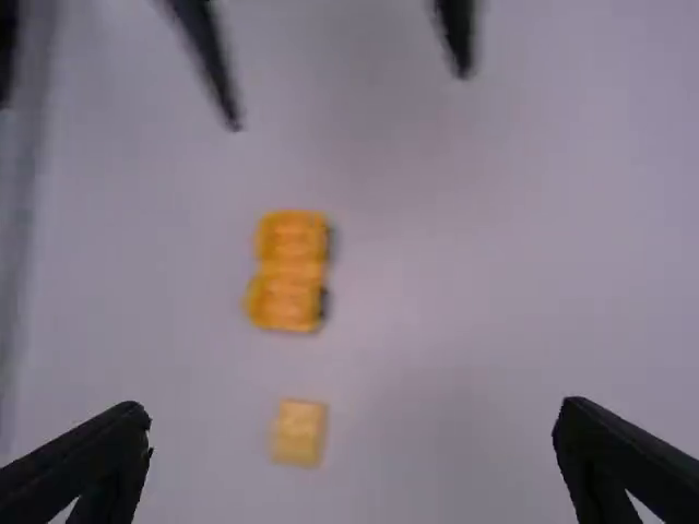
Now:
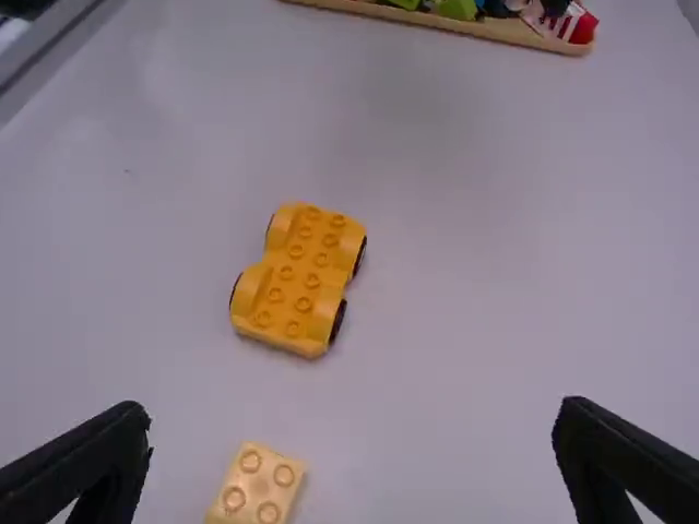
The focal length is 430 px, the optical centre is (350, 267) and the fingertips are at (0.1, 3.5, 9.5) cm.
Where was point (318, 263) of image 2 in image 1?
[297, 262]
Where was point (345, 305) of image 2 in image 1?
[325, 290]
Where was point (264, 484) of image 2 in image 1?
[299, 423]
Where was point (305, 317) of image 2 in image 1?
[297, 307]
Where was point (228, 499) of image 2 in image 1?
[281, 436]
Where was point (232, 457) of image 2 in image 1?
[276, 410]
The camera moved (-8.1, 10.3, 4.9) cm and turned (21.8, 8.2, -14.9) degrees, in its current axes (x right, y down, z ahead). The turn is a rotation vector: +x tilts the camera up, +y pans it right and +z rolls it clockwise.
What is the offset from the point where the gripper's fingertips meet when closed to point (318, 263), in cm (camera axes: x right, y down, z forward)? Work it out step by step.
In image 1: (297, 262)
Lens distortion: small
Without the rotation = (297, 262) rotated by (-21.8, -8.2, 14.9) degrees = (208, 410)
Shift in y = 410 - 263 = 147 px
Pixels from centre = 410 - 267 = 143 px
Depth = (focal length × move down - pixels from centre × move ahead) / shift = (430 × 10.3 - 143 × 4.9) / 147 = (4429 - 700.7) / 147 = 3728.3 / 147 = 25.4 cm
Right of the camera = (x - centre x) × depth / focal length = (318 - 350) × 25.4 / 430 = -1.9 cm
Down from the camera = (y - centre y) × depth / focal length = (263 - 267) × 25.4 / 430 = -0.2 cm
Offset = (right, down, depth) - fingertips = (-1.9, -0.2, 25.4) - (0.1, 3.5, 9.5) = (-2.0, -3.7, 15.9) cm
Between the fingers? no
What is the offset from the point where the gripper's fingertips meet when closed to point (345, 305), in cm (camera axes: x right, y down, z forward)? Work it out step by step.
In image 1: (325, 290)
Lens distortion: small
Without the rotation = (325, 290) rotated by (-21.8, -8.2, 14.9) degrees = (228, 450)
Shift in y = 450 - 305 = 145 px
Pixels from centre = 450 - 267 = 183 px
Depth = (focal length × move down - pixels from centre × move ahead) / shift = (430 × 10.3 - 183 × 4.9) / 145 = (4429 - 896.7) / 145 = 3532.3 / 145 = 24.4 cm
Right of the camera = (x - centre x) × depth / focal length = (345 - 350) × 24.4 / 430 = -0.3 cm
Down from the camera = (y - centre y) × depth / focal length = (305 - 267) × 24.4 / 430 = 2.2 cm
Offset = (right, down, depth) - fingertips = (-0.3, 2.2, 24.4) - (0.1, 3.5, 9.5) = (-0.4, -1.3, 14.9) cm
Between the fingers? no
